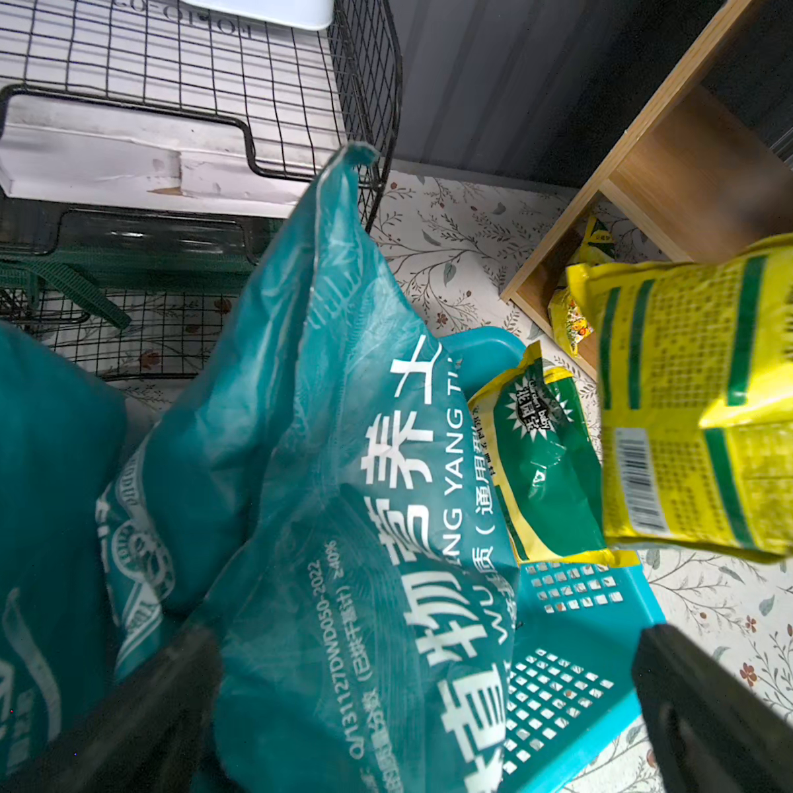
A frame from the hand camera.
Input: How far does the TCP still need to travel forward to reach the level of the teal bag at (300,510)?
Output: 5.8cm.
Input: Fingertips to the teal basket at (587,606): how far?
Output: 29.6cm.
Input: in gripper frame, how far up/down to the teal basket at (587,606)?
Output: 20.2cm down.
